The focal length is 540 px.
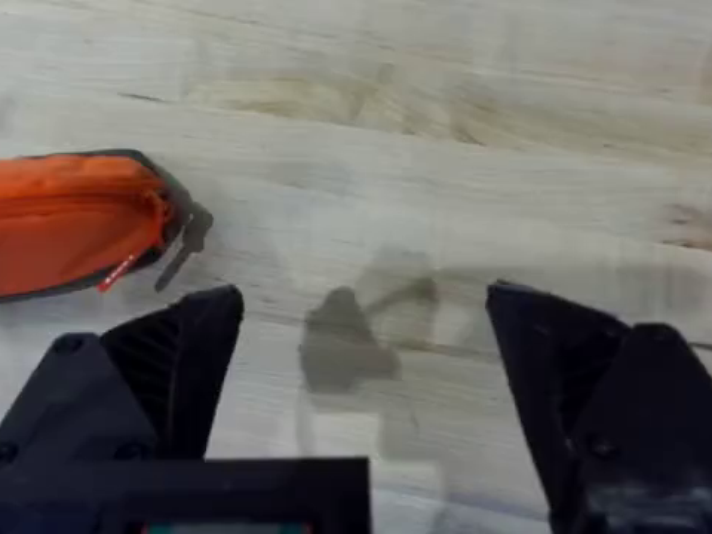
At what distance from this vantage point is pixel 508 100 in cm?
34.9

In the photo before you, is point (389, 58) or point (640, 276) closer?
point (640, 276)

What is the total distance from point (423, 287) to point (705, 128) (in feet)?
0.663

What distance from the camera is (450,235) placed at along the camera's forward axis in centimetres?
34.7

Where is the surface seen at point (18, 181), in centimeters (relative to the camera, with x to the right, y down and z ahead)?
(-17.8, -4.5, 28.6)

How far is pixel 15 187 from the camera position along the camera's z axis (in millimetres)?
284

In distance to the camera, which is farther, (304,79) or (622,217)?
(304,79)

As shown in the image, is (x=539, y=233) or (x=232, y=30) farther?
(x=232, y=30)

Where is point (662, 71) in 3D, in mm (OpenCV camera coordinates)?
(195, -124, 340)

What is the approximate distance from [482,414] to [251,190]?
207 mm

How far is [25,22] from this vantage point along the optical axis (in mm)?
386

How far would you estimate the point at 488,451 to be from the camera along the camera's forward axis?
1.101ft

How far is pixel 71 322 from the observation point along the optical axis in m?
0.369

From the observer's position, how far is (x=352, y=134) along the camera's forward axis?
14.07 inches

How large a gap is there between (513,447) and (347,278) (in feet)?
0.482

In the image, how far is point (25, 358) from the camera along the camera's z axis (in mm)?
370

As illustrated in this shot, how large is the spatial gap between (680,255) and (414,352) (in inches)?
6.84

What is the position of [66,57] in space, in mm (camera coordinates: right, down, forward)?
(-204, -148, 381)

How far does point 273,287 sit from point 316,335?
0.043 m

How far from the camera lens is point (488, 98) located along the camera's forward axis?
35.0 centimetres

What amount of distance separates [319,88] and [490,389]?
8.86 inches
